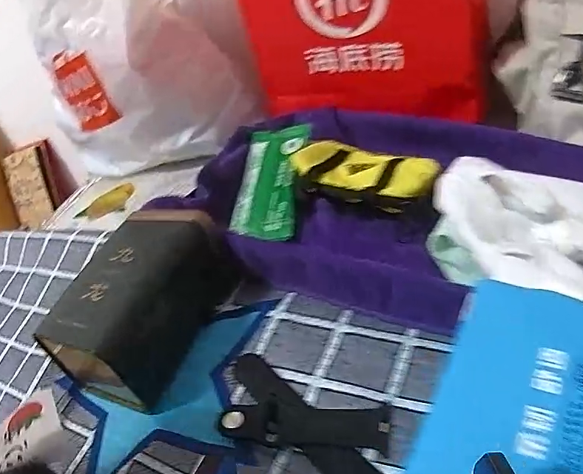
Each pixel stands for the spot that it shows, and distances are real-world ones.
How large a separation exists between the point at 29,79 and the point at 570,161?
0.878 m

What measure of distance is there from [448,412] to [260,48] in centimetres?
41.6

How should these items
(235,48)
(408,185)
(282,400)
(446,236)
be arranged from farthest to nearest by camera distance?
(235,48), (408,185), (446,236), (282,400)

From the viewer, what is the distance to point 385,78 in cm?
41.4

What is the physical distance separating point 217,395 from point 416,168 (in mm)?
214

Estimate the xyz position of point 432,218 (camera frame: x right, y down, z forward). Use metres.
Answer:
(0.102, -0.016, 0.325)

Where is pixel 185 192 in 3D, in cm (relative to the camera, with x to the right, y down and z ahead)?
(-11.1, -4.9, 46.8)

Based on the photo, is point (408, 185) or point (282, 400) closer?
point (282, 400)

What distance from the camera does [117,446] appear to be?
24.1 cm

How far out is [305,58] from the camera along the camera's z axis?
439mm

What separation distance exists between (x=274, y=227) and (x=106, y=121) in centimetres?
26.2

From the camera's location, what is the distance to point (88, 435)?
0.831 ft

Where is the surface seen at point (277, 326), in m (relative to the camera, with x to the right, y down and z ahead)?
(-0.009, 0.056, 0.282)

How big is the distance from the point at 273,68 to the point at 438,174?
0.760 feet

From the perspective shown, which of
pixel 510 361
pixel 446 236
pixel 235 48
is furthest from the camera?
pixel 235 48

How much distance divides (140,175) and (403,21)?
0.343 metres

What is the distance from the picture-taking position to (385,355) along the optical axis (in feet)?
0.807

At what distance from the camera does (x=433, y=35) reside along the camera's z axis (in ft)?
1.205

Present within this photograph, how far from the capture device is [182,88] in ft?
1.508

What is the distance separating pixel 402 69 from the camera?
401mm

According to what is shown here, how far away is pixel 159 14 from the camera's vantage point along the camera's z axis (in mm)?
425

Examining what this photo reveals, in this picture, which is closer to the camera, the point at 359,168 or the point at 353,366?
the point at 353,366

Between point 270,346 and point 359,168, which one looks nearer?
point 270,346
